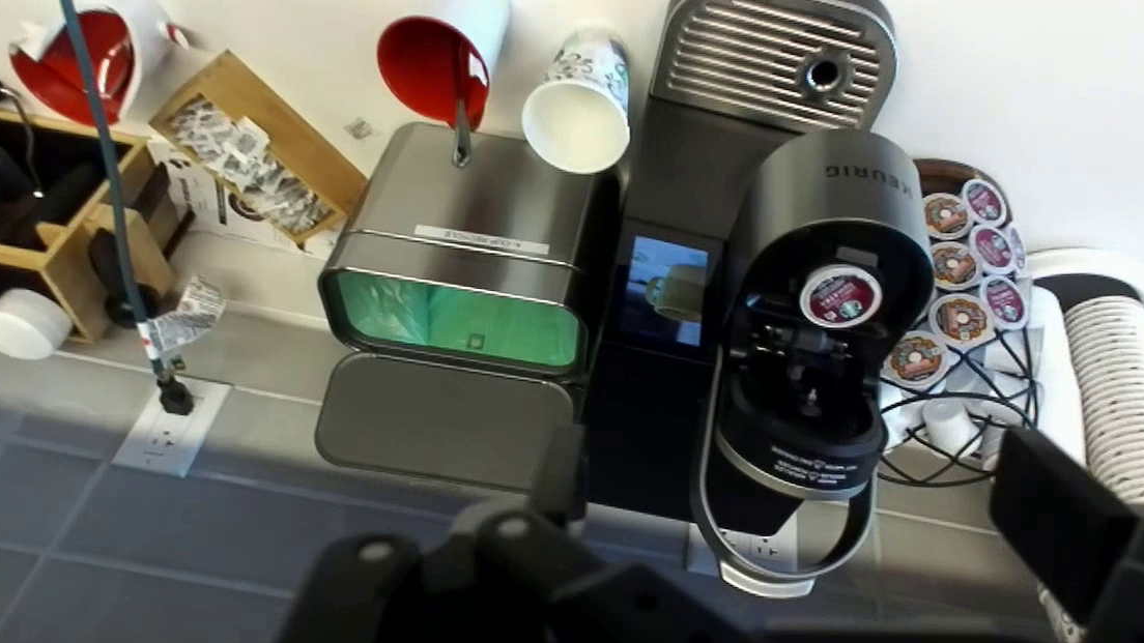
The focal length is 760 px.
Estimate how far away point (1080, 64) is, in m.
0.641
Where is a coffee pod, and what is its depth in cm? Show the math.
Pixel: (982, 198)
Opposite edges: (972, 180), (998, 226)
Size in the image = √((998 - 972)² + (226 - 180)²) = 53 px
True size ≈ 5.1 cm
Distance = focal length × true size / size in the image = 760 × 5.1 / 53 = 73.1 cm
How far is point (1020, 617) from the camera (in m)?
0.830
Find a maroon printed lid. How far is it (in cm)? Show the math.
Pixel: (992, 246)
Opposite edges: (981, 226), (1004, 273)
Size in the image = √((1004 - 981)² + (273 - 226)²) = 52 px
True size ≈ 4.8 cm
Distance = focal length × true size / size in the image = 760 × 4.8 / 52 = 70.2 cm
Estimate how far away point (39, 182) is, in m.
0.817
